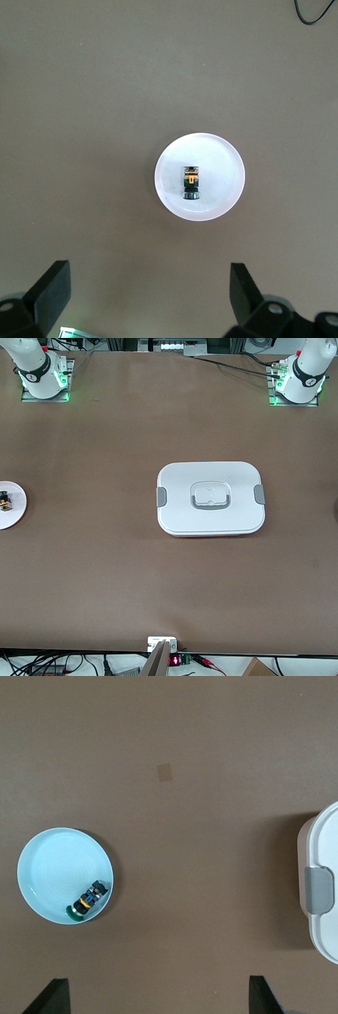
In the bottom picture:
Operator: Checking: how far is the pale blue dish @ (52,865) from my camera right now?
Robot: Approximately 58.3 centimetres.
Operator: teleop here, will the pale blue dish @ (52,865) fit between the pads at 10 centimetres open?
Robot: No.
